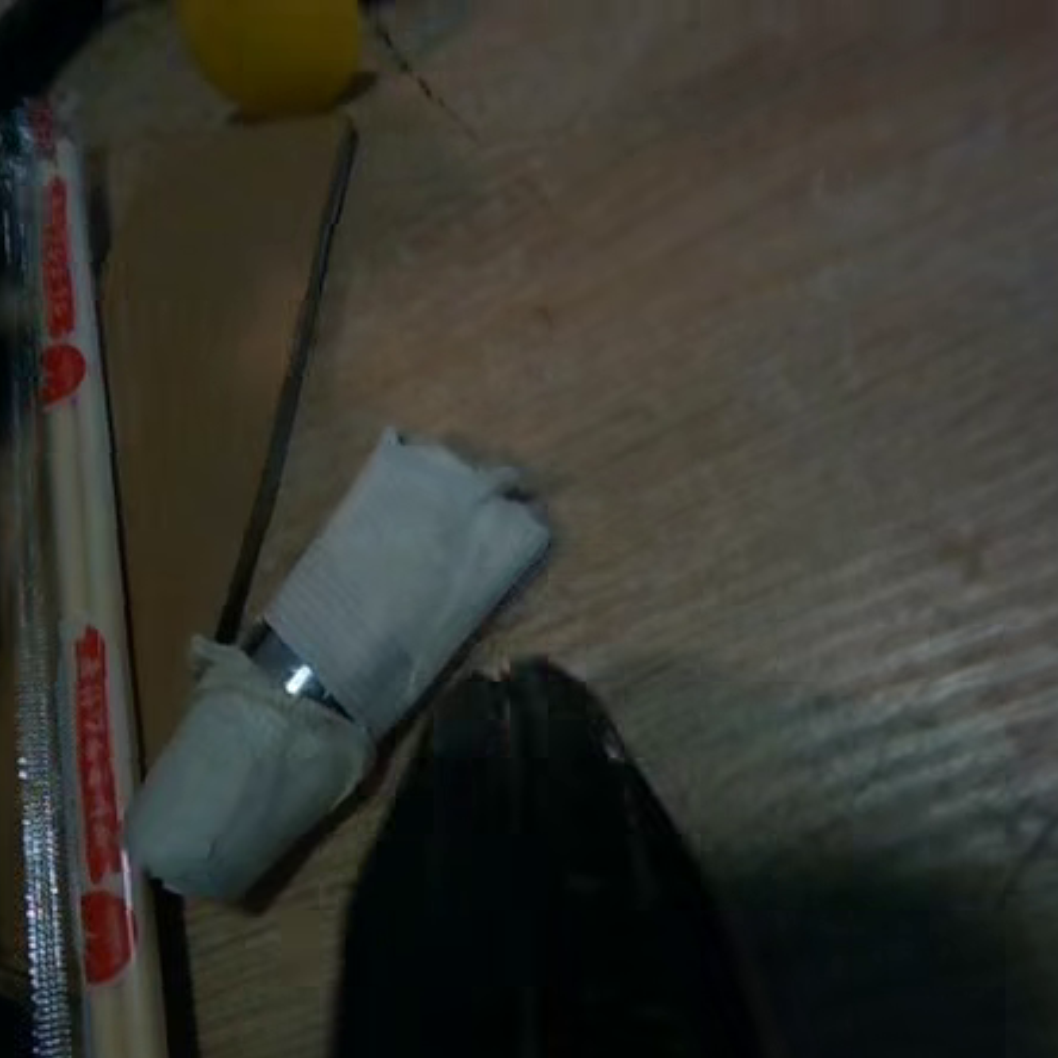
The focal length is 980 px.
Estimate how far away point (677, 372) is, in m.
0.128
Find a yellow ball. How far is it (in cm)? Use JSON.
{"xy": [277, 53], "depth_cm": 16.1}
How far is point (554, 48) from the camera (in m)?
0.153
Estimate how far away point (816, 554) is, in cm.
11.3
